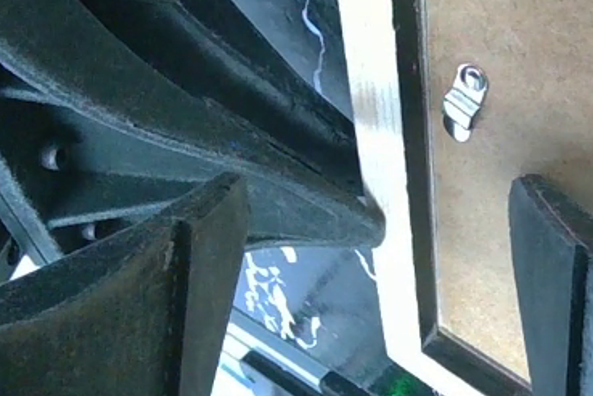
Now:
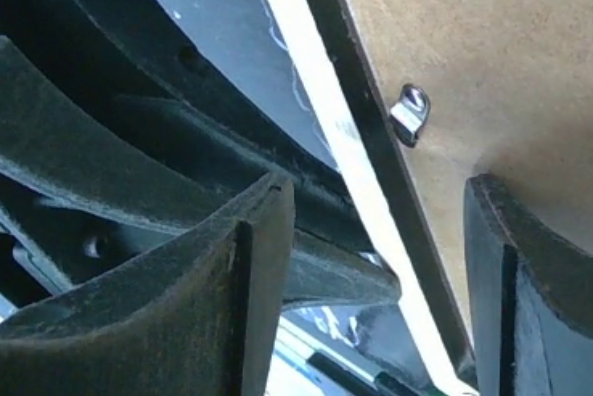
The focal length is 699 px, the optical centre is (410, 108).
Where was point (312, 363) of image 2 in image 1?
[247, 362]
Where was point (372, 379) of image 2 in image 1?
[316, 380]
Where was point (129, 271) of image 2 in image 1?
on the gripper
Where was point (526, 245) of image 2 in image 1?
on the gripper
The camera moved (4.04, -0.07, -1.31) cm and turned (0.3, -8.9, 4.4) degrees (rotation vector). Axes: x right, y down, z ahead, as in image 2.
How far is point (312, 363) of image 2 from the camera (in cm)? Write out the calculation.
Match in image 1: (247, 362)
Lens distortion: small
Without the rotation = (247, 362) rotated by (-0.3, 8.9, -4.4) degrees = (378, 368)
Parallax in x = 378 - 312 = 66 px
Pixels from centre = 378 - 410 = -32 px
Depth = (focal length * move right - pixels from centre * move ahead) / parallax = (699 * 4.04 - (-32) * (-1.31)) / 66 = (2823.96 - 41.92) / 66 = 2782.04 / 66 = 42.2 cm
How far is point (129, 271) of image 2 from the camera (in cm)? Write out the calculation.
Match in image 1: it moves with the camera, so can't triangulate
Depth by eye ~ 9.1 cm
